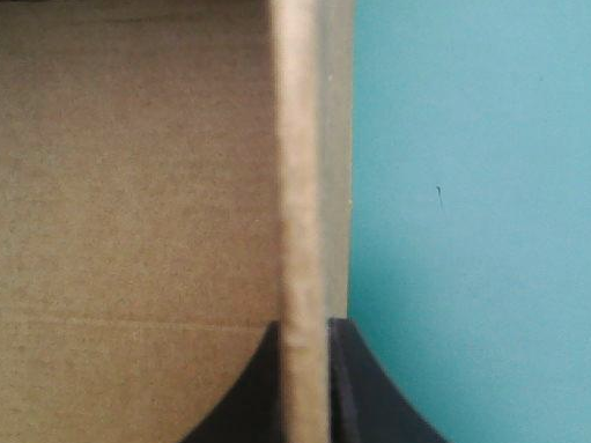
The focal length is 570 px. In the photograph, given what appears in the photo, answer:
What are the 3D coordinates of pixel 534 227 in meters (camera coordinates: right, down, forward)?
(0.128, 0.003, 0.306)

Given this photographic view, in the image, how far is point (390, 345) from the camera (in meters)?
0.303

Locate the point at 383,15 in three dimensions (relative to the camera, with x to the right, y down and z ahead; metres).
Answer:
(0.057, -0.133, 0.366)

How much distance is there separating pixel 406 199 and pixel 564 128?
0.315ft

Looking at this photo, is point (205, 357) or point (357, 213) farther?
point (357, 213)

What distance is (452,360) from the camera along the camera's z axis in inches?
11.57

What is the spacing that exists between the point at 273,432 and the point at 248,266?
81 mm

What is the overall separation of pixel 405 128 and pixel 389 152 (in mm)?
18

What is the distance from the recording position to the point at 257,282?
0.157m

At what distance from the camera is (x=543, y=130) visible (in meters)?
0.321

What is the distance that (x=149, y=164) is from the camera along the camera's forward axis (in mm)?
157

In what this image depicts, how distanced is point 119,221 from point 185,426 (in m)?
0.060

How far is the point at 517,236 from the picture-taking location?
1.004 feet

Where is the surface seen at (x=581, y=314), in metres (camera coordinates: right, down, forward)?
(0.144, 0.047, 0.288)

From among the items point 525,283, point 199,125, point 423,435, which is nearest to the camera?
point 423,435

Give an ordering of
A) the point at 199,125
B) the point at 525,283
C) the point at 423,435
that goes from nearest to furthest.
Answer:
the point at 423,435
the point at 199,125
the point at 525,283

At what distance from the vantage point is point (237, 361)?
0.159 meters

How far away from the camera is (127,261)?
0.525 ft

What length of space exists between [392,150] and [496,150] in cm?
5.8

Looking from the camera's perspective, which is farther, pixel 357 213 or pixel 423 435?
pixel 357 213

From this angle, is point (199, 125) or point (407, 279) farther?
point (407, 279)

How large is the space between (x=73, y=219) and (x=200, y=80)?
5.2 centimetres

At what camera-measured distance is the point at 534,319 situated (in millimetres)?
292
